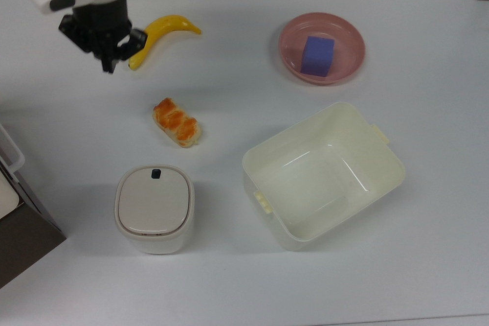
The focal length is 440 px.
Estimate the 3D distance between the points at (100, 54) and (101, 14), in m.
0.114
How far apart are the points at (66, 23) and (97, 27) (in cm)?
8.0
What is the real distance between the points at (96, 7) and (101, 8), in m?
0.007
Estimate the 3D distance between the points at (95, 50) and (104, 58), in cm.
2.5
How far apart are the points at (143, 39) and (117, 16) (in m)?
0.067
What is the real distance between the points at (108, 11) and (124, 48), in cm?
11.3
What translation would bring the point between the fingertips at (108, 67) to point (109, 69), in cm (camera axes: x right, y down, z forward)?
0.5, 0.5, -1.4
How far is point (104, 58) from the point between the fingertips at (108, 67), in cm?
3.2
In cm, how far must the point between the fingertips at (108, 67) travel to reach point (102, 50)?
4.6
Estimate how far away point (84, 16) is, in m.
0.569
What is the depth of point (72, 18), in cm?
61.4
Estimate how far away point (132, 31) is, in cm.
63.0
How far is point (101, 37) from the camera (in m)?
0.638
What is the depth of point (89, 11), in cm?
55.8
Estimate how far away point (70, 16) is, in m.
0.629
